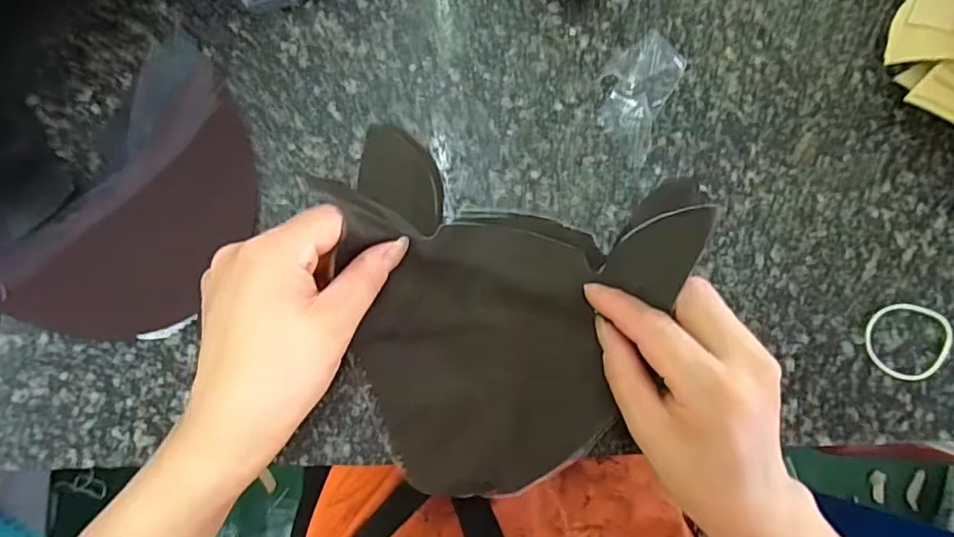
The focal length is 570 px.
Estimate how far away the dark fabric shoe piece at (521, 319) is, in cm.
28.7
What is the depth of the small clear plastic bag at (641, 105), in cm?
33.5
